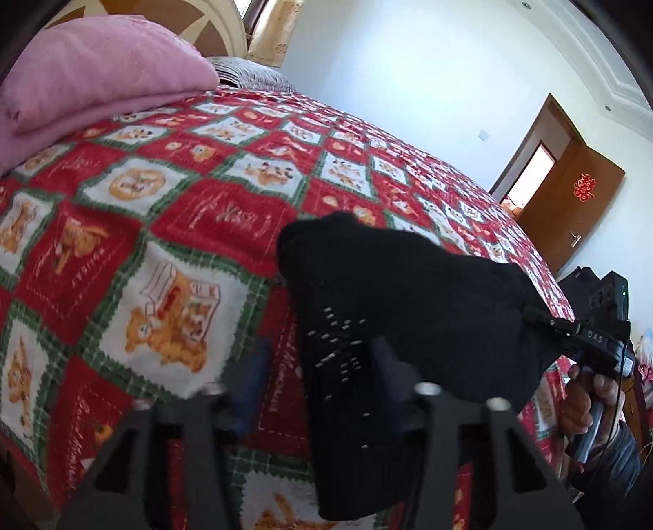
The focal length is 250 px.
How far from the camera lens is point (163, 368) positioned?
9.6 centimetres

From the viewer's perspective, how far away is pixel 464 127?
68.19 inches

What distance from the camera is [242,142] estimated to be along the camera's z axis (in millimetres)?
288

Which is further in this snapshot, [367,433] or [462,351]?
[462,351]

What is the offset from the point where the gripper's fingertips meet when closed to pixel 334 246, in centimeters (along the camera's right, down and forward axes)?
(1.0, -5.4, 1.9)

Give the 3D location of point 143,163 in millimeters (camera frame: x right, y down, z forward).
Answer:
(-167, -109, 176)

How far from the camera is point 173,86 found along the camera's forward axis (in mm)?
312

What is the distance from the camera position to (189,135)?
24.8 centimetres

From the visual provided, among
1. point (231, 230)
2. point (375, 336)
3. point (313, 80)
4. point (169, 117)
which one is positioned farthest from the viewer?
point (313, 80)

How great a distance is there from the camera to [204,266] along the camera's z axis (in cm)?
13.6

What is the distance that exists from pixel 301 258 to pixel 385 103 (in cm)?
228.7

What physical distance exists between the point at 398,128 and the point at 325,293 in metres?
2.334

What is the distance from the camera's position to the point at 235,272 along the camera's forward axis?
0.468 ft

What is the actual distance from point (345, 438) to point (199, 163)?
0.253 meters

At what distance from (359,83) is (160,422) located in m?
2.380

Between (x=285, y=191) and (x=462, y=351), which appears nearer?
(x=462, y=351)

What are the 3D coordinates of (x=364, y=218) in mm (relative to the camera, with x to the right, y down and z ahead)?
(48, -63, 255)

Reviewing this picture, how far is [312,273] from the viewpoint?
5.35 inches

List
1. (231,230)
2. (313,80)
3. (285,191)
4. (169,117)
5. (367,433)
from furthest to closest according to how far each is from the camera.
(313,80) → (169,117) → (285,191) → (231,230) → (367,433)

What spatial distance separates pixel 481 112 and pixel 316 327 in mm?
2631

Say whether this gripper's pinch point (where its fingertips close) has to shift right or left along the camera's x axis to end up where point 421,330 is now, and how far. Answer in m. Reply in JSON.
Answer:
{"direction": "right", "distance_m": 0.057}

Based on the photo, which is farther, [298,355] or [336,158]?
[336,158]

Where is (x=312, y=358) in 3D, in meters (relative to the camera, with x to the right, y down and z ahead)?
(-0.003, 0.037, 0.110)

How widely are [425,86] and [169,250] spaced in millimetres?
2418

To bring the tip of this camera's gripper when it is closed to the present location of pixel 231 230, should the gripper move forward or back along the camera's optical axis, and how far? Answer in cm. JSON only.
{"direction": "forward", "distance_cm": 3.5}

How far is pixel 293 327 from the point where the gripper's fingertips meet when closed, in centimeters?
1.8

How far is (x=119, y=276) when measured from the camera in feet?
0.360
